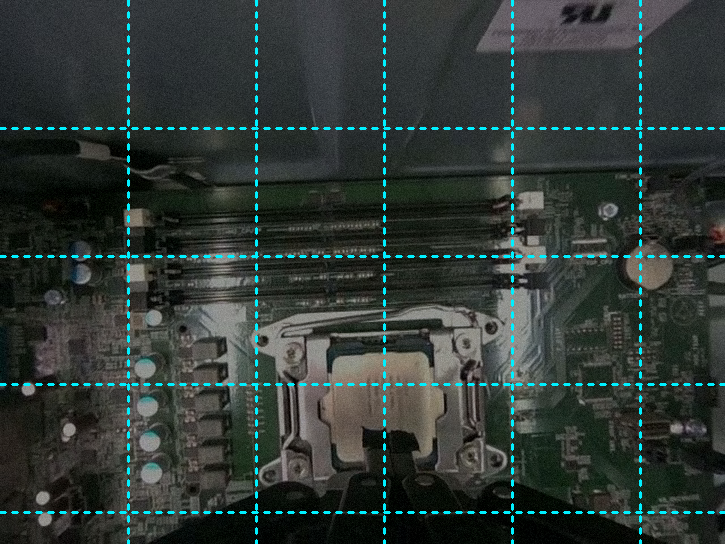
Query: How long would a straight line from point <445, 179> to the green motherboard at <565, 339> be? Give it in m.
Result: Around 0.085 m.
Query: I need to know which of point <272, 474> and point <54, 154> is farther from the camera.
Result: Point <272, 474>.
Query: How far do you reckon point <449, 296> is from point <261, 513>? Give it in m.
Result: Around 0.116 m.
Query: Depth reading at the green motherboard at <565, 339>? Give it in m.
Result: Around 0.191 m.
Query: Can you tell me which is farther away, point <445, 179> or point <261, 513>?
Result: Point <445, 179>.
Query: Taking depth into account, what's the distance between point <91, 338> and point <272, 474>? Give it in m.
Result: Around 0.093 m.
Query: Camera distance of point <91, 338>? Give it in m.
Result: Around 0.183 m.
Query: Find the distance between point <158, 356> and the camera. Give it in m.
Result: Around 0.182 m.
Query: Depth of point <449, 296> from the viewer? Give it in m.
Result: Around 0.187 m.
